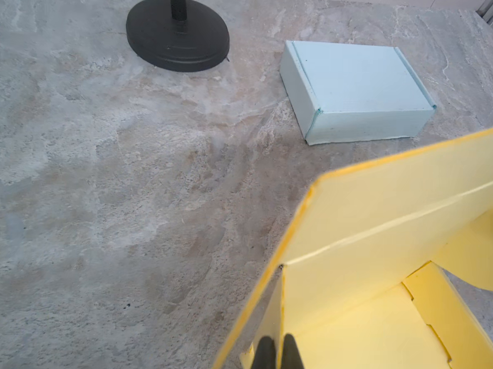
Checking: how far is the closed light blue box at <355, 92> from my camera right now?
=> 29.7 centimetres
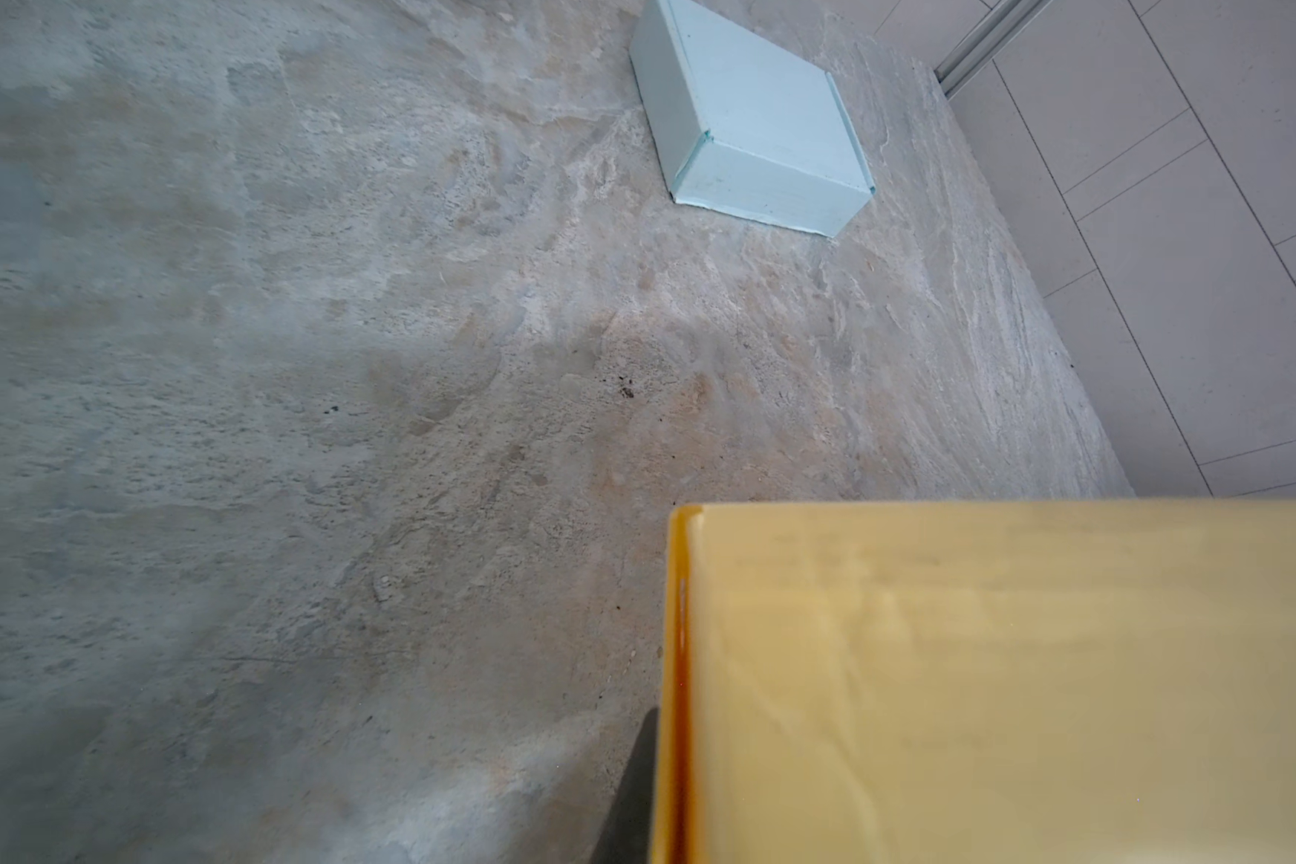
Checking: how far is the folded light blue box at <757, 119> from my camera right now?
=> 29.9 centimetres
